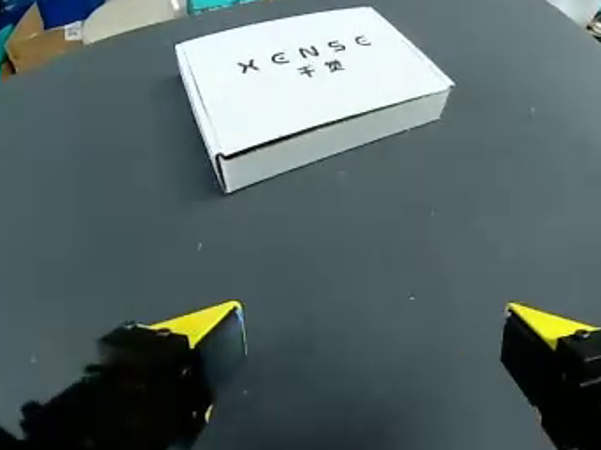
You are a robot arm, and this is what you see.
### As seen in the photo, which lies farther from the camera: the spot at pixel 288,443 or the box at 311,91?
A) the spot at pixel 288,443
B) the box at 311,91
B

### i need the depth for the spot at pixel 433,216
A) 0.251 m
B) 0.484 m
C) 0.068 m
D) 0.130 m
A

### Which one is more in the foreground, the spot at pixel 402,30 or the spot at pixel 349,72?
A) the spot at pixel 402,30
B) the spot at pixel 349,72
B

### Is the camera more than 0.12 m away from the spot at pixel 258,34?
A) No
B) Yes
B

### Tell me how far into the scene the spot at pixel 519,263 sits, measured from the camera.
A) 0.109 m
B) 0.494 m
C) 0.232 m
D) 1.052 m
C

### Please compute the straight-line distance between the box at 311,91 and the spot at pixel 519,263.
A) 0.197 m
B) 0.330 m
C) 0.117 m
A

